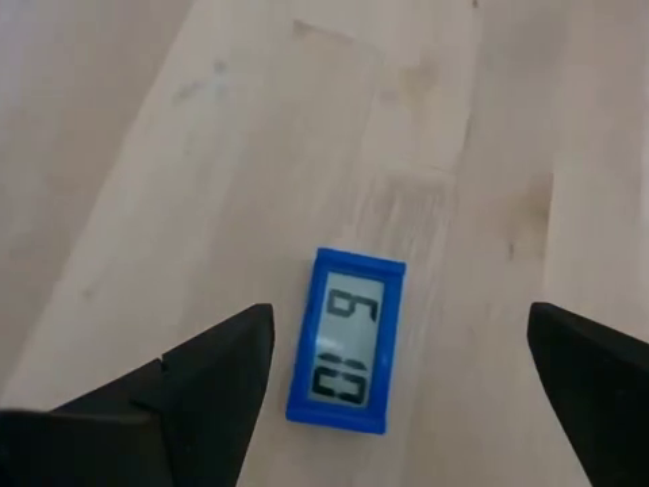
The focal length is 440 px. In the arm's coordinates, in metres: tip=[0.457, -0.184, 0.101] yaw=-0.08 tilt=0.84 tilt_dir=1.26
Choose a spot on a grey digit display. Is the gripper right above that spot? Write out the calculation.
Grey digit display: at (345, 349)
Where the gripper would land: (347, 362)
Gap right in the picture ≈ -0.001 m
Gap up in the picture ≈ 0.004 m
Picture right, in the arm's axes = (cos(yaw), sin(yaw)) = (cos(-0.08), sin(-0.08)) = (0.997, -0.080)
Picture up, in the arm's axes = (-sin(yaw), cos(yaw)) = (0.080, 0.997)
Move = gap right × picture right + gap up × picture up = -0.001 × (0.997, -0.080) + 0.004 × (0.080, 0.997) = (-0.001, 0.004) m
Goal = tip + move = (0.457, -0.184) + (-0.001, 0.004) = (0.456, -0.180) m
Distance to move = √((-0.001)² + 0.004²) = 0.004 m
Lined up (within 0.02 m)? 0.004 < 0.02, so yes
